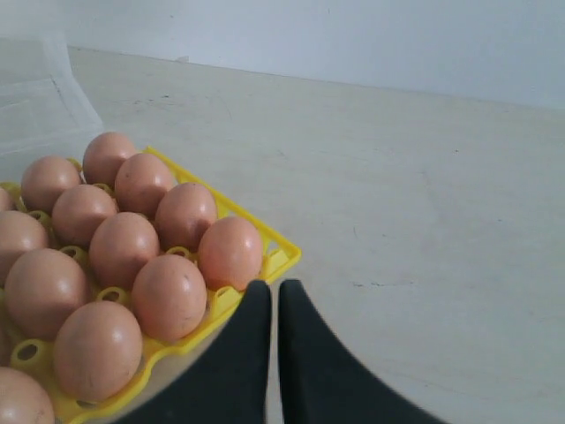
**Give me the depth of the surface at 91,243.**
Roughly 10.9in from the viewpoint.

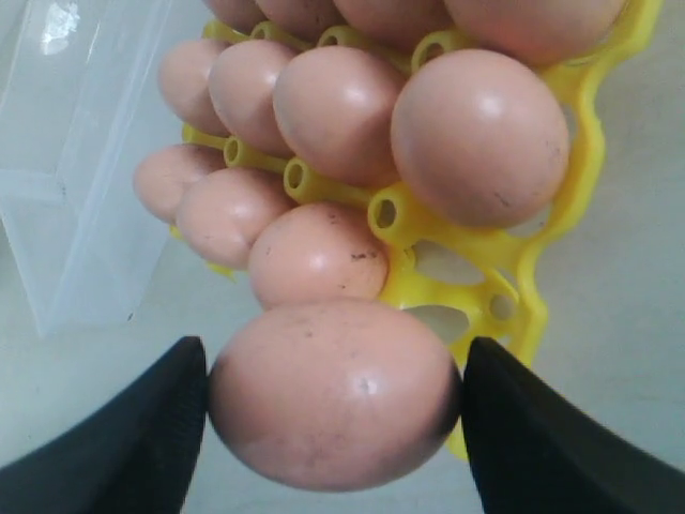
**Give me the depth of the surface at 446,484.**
Roughly 7.7in from the viewpoint.

